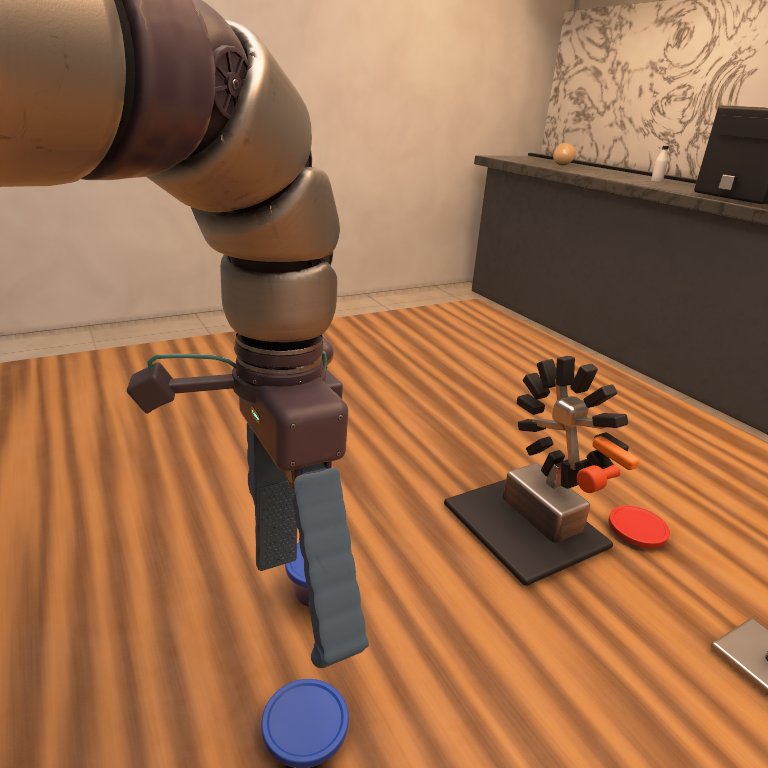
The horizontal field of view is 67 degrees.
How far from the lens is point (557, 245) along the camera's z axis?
353.1 centimetres

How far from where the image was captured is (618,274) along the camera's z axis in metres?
3.184

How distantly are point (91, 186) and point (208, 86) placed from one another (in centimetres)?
328.6

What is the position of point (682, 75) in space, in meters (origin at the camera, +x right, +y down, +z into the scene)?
(1.639, -1.693, 3.152)

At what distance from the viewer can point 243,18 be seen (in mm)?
3051

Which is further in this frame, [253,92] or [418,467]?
[418,467]

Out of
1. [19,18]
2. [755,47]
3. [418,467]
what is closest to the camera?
[19,18]

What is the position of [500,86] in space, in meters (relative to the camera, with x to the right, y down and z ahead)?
(0.807, -2.062, 3.979)

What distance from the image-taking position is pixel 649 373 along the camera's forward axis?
312.2 centimetres

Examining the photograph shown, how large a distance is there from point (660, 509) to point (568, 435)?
241mm

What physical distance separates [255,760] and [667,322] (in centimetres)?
300.1

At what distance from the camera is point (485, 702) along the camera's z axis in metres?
0.573

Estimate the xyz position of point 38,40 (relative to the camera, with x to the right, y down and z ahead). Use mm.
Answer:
(-103, -103, 172)

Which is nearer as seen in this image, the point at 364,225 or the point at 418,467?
the point at 418,467

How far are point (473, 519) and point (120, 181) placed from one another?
3039 millimetres

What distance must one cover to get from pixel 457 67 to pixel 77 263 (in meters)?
2.656

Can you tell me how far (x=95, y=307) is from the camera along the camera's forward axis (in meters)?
3.292

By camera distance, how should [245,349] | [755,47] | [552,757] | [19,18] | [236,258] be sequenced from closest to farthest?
[19,18], [236,258], [245,349], [552,757], [755,47]

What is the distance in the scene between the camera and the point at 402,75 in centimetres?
360.5

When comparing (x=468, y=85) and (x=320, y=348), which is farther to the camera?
(x=468, y=85)

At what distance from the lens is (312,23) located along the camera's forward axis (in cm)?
322.6

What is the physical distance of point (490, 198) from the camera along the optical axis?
3985 millimetres

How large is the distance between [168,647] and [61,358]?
2.692 ft
